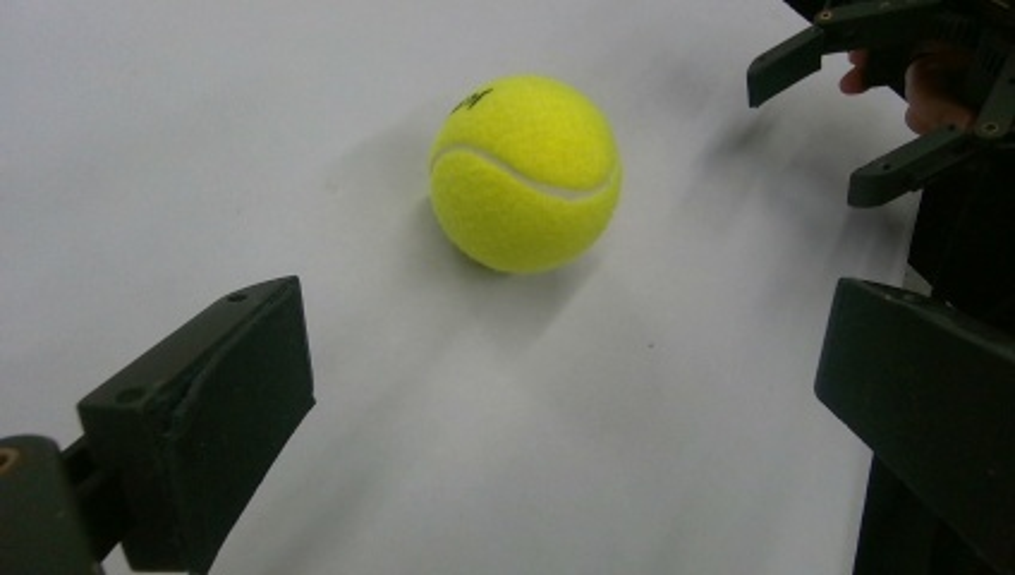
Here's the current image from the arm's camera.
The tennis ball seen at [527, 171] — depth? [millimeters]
Somewhere near 152 millimeters.
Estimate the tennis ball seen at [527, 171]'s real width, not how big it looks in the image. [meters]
About 0.061 meters.
